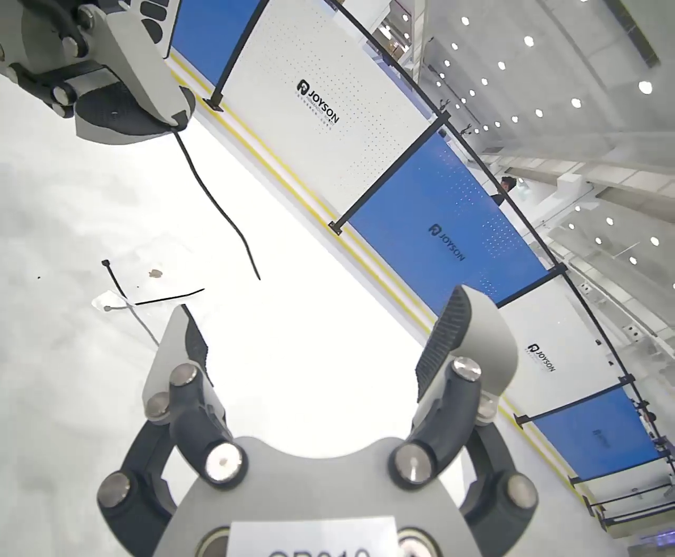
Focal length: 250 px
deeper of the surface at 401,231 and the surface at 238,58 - The surface at 401,231
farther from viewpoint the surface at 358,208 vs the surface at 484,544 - The surface at 358,208
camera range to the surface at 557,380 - 2.38 m
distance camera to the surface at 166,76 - 0.12 m
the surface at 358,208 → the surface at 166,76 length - 1.73 m
